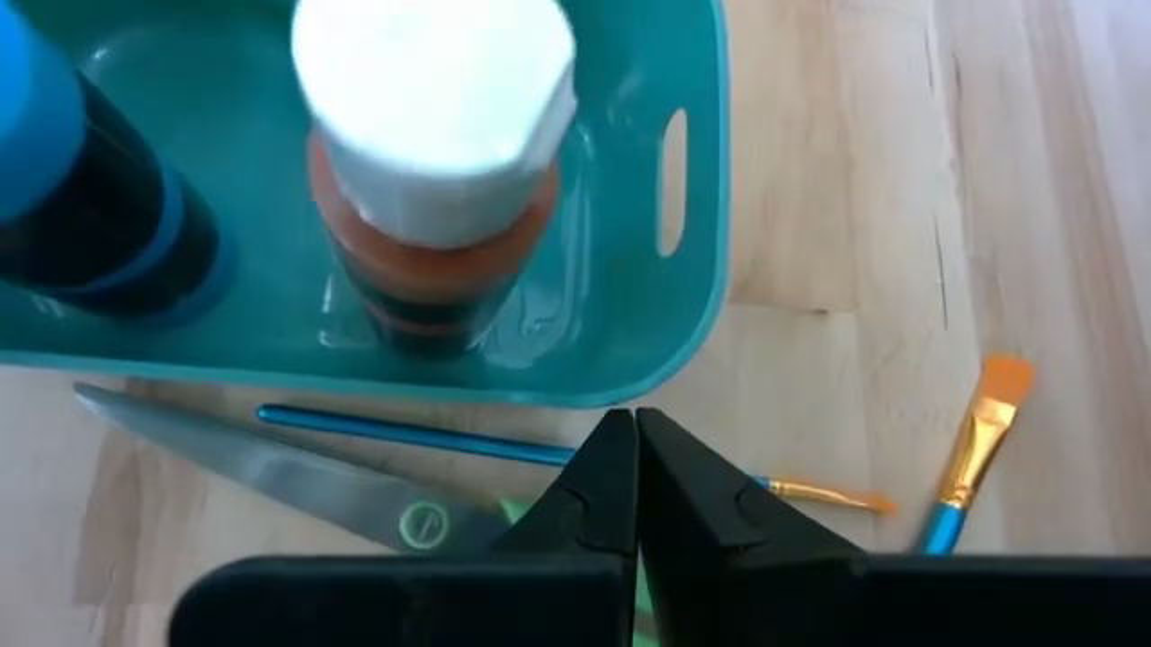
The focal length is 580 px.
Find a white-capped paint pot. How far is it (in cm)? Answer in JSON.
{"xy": [434, 74], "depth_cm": 5.4}
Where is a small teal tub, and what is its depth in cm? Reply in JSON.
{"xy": [605, 317], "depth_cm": 14.9}
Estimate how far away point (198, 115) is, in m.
0.142
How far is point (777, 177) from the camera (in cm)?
18.6
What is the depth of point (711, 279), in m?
0.103
